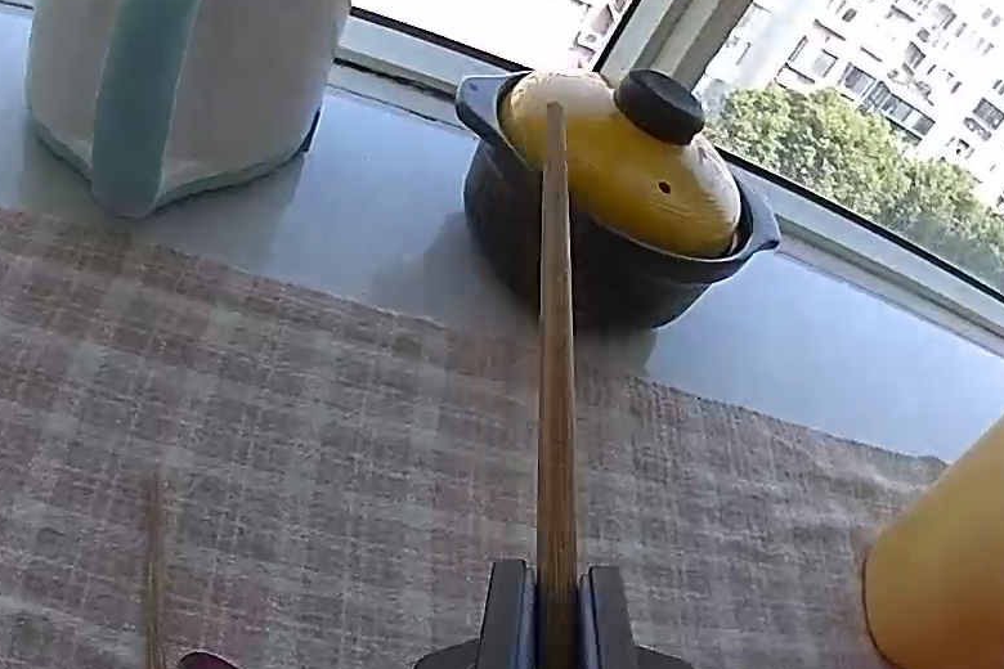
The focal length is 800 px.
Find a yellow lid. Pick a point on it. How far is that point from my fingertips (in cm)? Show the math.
Where the fingertips would meet: at (547, 594), depth ≈ 13.1 cm
Yellow lid: at (650, 175), depth ≈ 37.8 cm
Ahead = object depth - fingertip depth = 37.8 - 13.1 = 24.7 cm
Right of the fingertips ≈ 5.0 cm
Down from the fingertips ≈ -13.9 cm
Total distance = √(ahead² + right² + down²) = √(24.7² + 5.0² + (-13.9)²) = 28.8 cm
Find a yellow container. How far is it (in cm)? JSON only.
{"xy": [944, 564], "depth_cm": 34.3}
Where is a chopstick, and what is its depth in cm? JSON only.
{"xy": [557, 616], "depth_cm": 11.2}
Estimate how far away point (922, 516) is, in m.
0.38
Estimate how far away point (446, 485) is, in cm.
32.4
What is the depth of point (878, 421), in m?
0.52
